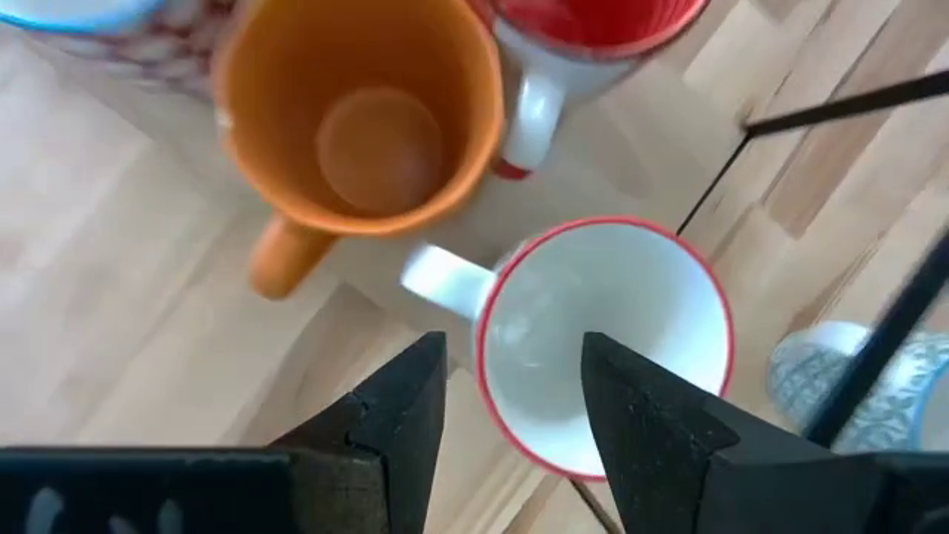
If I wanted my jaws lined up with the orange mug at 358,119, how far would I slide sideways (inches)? Left 2.8 in.
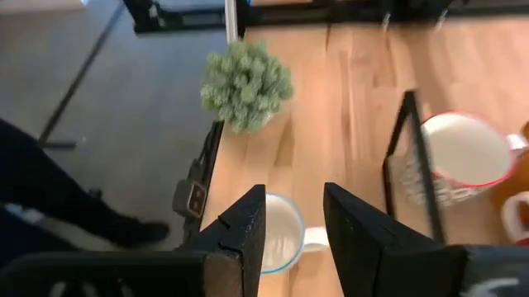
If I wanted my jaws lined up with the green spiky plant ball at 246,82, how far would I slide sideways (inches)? Left 1.7 in.
